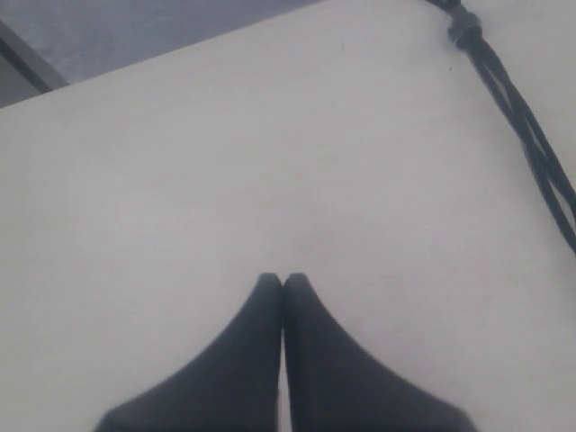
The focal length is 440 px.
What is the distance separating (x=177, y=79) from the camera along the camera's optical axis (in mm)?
507

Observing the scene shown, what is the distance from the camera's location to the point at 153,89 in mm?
506

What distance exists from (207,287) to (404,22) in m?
0.347

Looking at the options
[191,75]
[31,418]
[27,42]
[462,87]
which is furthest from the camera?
[27,42]

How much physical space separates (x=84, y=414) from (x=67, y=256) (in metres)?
0.141

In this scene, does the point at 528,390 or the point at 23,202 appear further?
the point at 23,202

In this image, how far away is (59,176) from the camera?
18.41 inches

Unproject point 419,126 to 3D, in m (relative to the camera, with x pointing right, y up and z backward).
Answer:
(0.124, 0.065, -0.414)

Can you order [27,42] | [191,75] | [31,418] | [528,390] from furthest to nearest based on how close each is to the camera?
1. [27,42]
2. [191,75]
3. [31,418]
4. [528,390]

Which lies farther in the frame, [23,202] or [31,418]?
[23,202]

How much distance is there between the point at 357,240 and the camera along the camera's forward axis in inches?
14.56

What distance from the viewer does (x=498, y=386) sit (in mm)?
302

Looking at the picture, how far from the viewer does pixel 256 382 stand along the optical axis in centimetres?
6.5

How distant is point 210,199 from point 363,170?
0.145 metres

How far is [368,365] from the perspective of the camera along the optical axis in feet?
0.238

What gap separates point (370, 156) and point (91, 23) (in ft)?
1.878

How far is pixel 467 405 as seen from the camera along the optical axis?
0.300 meters

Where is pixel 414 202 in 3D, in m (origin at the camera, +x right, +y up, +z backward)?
(0.109, -0.005, -0.378)

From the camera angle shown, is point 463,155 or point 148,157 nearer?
point 463,155

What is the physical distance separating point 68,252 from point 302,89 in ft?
0.917

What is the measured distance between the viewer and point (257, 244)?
385 millimetres

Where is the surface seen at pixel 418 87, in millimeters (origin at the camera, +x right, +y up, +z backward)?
(129, 106, -437)

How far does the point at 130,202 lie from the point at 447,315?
30.2 cm
